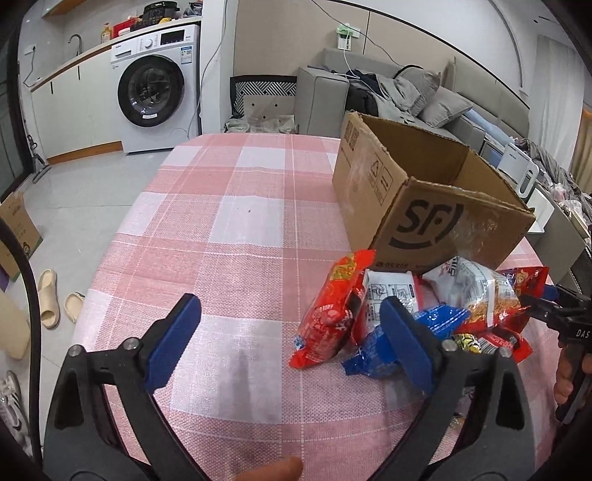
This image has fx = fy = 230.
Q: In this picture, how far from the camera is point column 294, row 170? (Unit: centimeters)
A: It's about 34.5 centimeters away.
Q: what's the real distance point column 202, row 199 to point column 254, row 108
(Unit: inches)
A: My estimate is 73.7 inches.
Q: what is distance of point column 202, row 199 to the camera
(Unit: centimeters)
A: That's 27.3 centimeters.
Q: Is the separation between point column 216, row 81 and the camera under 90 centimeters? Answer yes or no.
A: No
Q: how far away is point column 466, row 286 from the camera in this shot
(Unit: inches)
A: The camera is 5.7 inches from point column 466, row 286.
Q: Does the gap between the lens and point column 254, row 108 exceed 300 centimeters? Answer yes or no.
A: No
